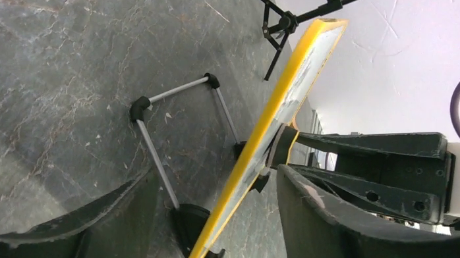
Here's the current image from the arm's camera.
How far must the fingertips go to be at the thin grey metal rod near x=140, y=123?

about 11.3 cm

